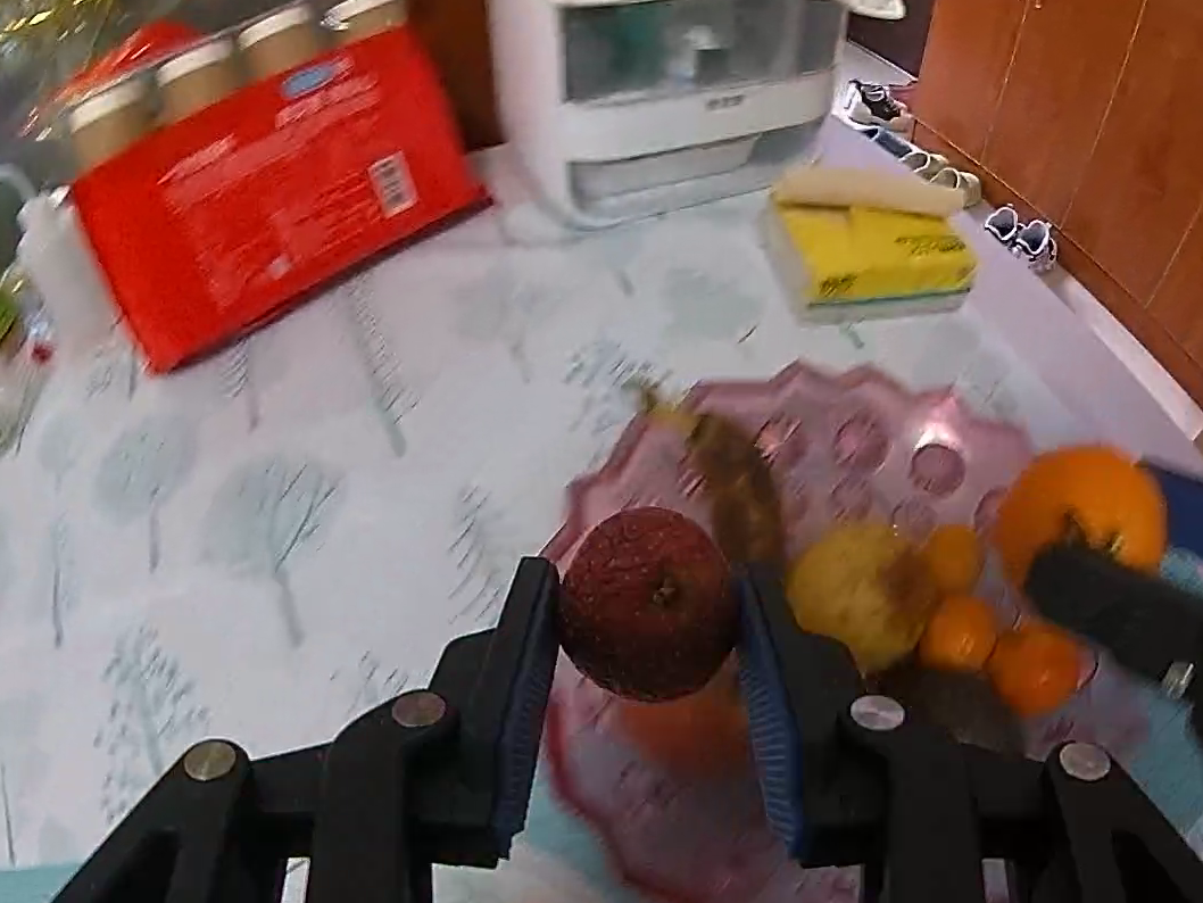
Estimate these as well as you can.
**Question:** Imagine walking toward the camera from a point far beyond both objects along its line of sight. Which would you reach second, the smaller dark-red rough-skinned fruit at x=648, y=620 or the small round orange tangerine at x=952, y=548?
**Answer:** the smaller dark-red rough-skinned fruit

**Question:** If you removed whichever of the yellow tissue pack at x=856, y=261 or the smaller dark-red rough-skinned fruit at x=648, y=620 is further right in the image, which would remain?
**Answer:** the smaller dark-red rough-skinned fruit

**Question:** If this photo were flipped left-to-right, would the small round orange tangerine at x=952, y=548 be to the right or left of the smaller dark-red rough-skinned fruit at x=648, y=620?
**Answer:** left

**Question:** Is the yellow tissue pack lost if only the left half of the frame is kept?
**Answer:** yes

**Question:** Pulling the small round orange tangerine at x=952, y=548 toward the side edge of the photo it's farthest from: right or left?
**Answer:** left

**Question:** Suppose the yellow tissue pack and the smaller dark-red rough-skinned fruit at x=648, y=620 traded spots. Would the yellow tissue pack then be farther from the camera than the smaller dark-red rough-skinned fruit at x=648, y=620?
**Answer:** no

